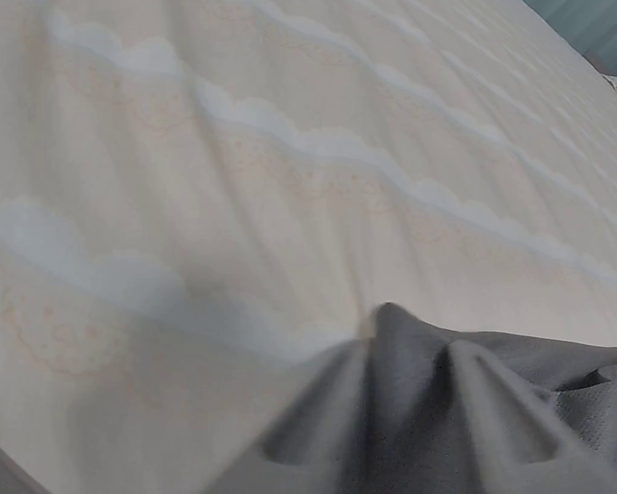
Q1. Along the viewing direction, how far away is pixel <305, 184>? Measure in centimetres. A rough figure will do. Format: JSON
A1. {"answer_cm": 11}

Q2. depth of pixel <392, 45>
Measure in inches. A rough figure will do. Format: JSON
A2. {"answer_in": 7}

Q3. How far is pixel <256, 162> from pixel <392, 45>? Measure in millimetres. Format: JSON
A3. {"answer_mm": 140}

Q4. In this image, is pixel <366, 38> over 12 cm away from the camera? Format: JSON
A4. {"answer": true}

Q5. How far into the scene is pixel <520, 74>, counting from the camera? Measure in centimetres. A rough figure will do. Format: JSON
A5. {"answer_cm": 26}

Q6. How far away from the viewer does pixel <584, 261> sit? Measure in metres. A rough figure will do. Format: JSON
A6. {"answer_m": 0.16}

